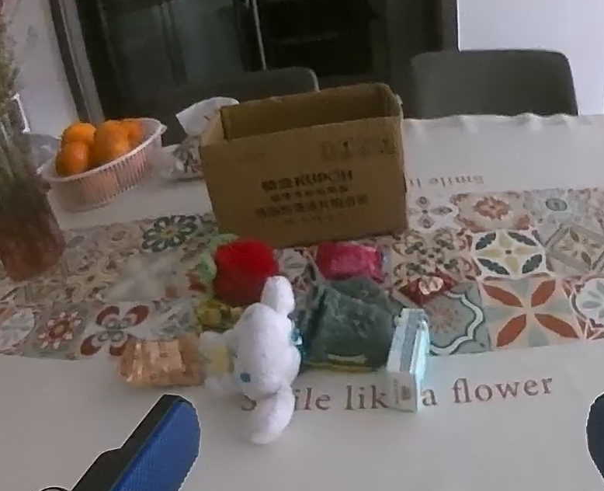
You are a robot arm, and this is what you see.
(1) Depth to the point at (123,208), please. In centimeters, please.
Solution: About 80.0 cm.
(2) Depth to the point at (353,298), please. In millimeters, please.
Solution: Somewhere near 450 mm.
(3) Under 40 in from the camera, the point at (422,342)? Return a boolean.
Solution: true
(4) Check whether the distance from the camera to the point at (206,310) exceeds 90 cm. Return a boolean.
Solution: false
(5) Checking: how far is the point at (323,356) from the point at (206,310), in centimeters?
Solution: Best guess: 14.0 cm.
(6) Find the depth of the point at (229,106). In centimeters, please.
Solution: About 64.5 cm.
